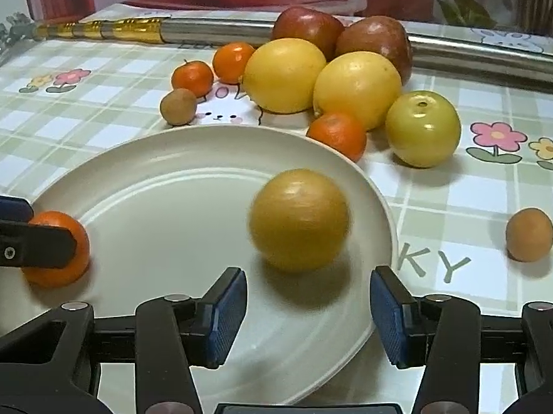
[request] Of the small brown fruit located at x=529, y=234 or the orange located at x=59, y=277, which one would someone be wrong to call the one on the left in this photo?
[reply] the small brown fruit
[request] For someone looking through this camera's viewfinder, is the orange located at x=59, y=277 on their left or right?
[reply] left
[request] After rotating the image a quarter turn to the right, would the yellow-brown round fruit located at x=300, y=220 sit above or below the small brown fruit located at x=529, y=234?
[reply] above
